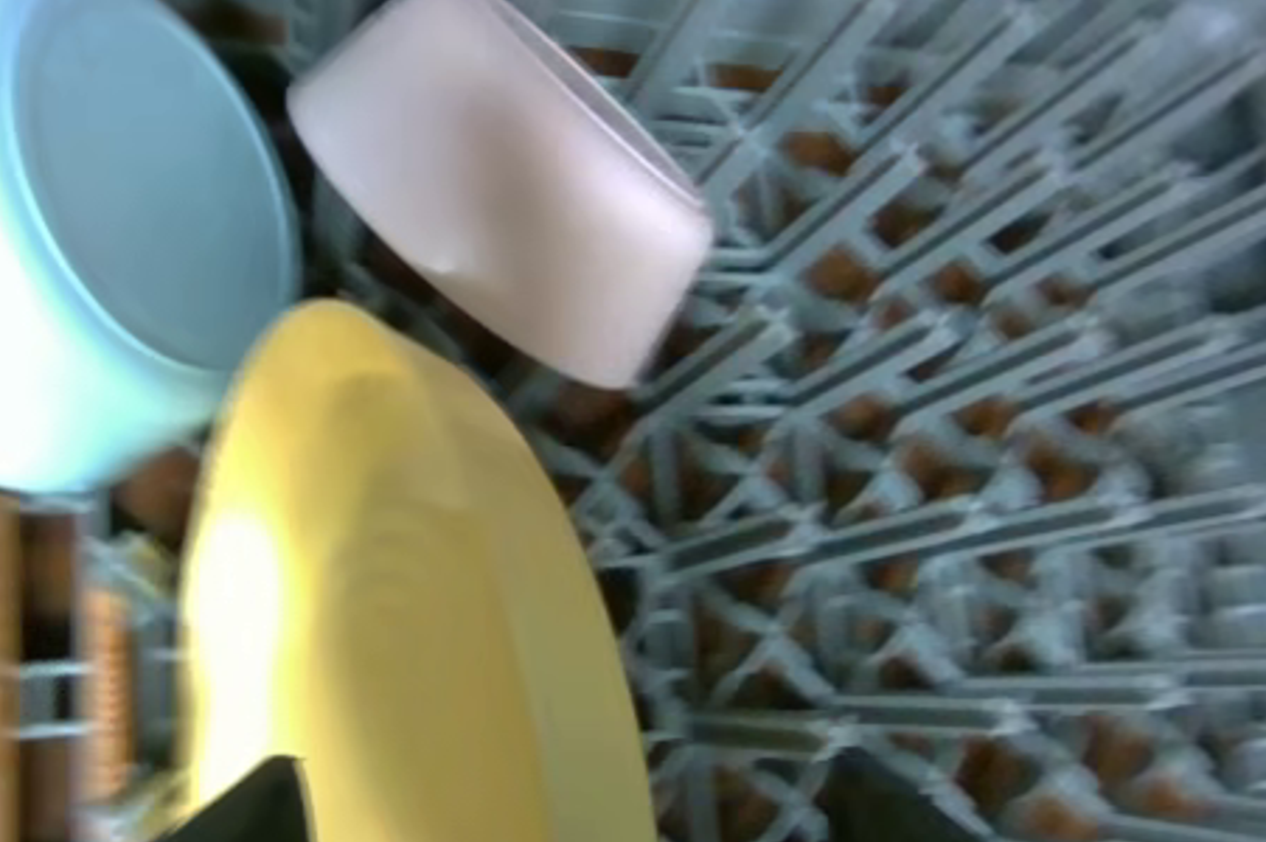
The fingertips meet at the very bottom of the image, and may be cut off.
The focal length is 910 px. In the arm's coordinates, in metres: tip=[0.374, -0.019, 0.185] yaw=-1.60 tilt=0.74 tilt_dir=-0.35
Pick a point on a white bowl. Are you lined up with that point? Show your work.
White bowl: pixel (1, 181)
Going straight down, the gripper lands at: (548, 832)
Error right in the image ≈ -0.084 m
Error up in the image ≈ 0.106 m
Image right, in the arm's axes = (cos(yaw), sin(yaw)) = (cos(-1.60), sin(-1.60)) = (-0.029, -1.000)
Image up, in the arm's axes = (-sin(yaw), cos(yaw)) = (1.000, -0.029)
Move = error right × image right + error up × image up = -0.084 × (-0.029, -1.000) + 0.106 × (1.000, -0.029) = (0.108, 0.081) m
Goal = tip + move = (0.374, -0.019) + (0.108, 0.081) = (0.482, 0.062) m
Length of the move = √(0.108² + 0.081²) = 0.135 m
Lined up (within 0.02 m)? 0.135 ≥ 0.02, so no
